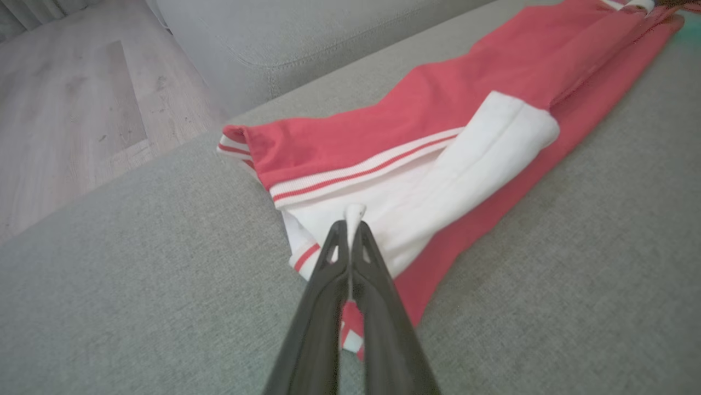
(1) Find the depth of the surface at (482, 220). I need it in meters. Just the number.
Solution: 0.143
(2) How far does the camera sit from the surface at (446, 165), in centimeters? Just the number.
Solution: 14.4
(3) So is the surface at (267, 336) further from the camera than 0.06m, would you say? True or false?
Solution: True
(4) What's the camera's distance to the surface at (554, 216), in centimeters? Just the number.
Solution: 14.4
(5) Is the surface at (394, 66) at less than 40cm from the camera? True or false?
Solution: True
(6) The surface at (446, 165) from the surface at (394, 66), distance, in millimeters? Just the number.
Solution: 171
